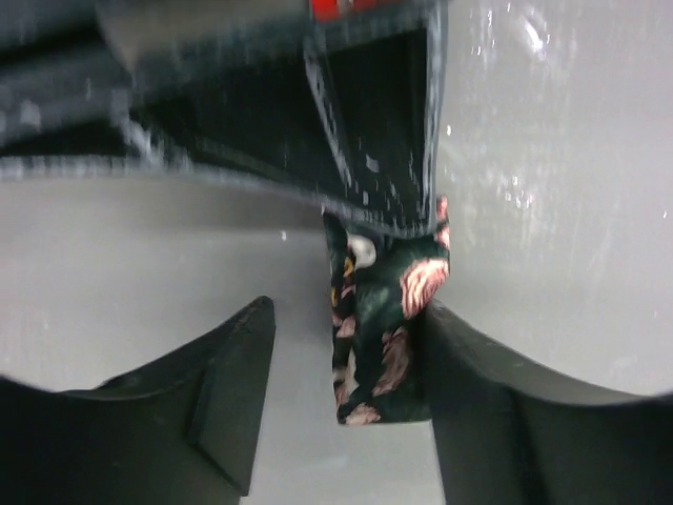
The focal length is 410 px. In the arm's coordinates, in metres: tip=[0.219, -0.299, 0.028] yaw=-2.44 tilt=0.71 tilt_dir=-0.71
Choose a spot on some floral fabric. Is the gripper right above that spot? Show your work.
Floral fabric: pixel (386, 278)
Spot straight below the gripper: (344, 306)
Gap right in the picture: about 0.016 m
Gap up in the picture: about 0.016 m
Picture right, in the arm's axes = (cos(yaw), sin(yaw)) = (cos(-2.44), sin(-2.44)) = (-0.764, -0.645)
Picture up, in the arm's axes = (-sin(yaw), cos(yaw)) = (0.645, -0.764)
Move = gap right * picture right + gap up * picture up = 0.016 * (-0.764, -0.645) + 0.016 * (0.645, -0.764) = (-0.002, -0.023) m
Goal = tip + move = (0.219, -0.299) + (-0.002, -0.023) = (0.217, -0.322) m
Distance to move = sqrt((-0.002)^2 + (-0.023)^2) = 0.023 m
Lined up (within 0.02 m)? 0.023 >= 0.02, so no
